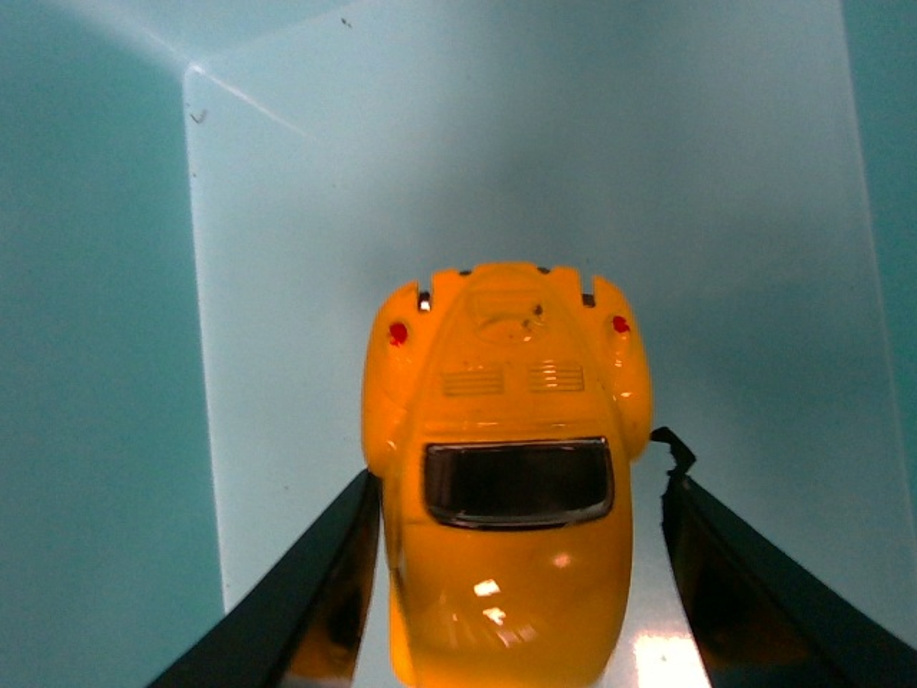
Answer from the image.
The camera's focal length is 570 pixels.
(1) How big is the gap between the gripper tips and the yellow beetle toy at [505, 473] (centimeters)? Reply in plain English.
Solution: Measured at the fingertips, my distance to the yellow beetle toy at [505, 473] is 2.3 cm.
